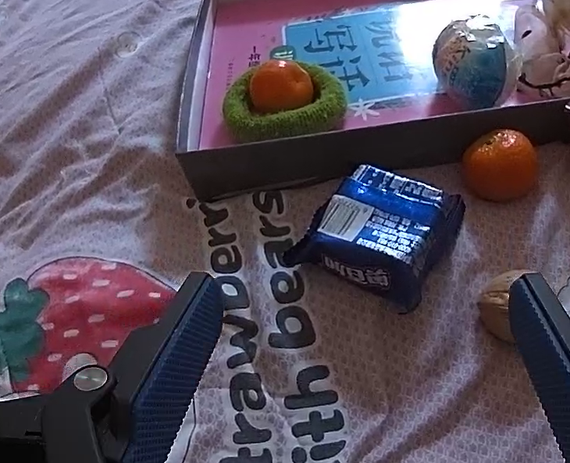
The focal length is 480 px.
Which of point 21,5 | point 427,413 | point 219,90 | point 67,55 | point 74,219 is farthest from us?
point 21,5

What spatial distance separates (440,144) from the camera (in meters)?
0.246

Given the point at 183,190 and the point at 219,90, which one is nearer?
the point at 183,190

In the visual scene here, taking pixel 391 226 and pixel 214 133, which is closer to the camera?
pixel 391 226

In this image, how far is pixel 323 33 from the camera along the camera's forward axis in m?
0.347

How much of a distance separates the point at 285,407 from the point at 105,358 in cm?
8.8

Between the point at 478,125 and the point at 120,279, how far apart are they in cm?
20.5

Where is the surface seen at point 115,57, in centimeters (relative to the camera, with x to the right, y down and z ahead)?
(-14.4, -13.6, 36.2)

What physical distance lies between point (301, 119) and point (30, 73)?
0.279m

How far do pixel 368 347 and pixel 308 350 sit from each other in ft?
0.086

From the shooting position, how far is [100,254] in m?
0.259

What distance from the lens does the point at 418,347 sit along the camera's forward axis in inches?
7.95

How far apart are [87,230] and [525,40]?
30.1cm

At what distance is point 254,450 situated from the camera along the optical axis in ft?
0.624

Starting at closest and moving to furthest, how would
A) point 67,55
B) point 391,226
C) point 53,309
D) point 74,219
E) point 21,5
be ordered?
1. point 391,226
2. point 53,309
3. point 74,219
4. point 67,55
5. point 21,5

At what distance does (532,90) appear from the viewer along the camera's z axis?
26.4 centimetres

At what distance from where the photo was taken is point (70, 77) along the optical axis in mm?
348

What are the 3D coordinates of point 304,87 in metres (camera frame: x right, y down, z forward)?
(0.010, -0.084, 0.273)

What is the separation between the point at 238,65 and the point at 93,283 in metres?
0.188

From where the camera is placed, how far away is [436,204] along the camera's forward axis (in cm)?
20.8

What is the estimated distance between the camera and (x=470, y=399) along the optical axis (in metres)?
0.186

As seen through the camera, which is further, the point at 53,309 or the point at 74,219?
the point at 74,219

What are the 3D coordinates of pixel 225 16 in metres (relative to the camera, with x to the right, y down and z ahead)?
(-0.056, -0.180, 0.381)
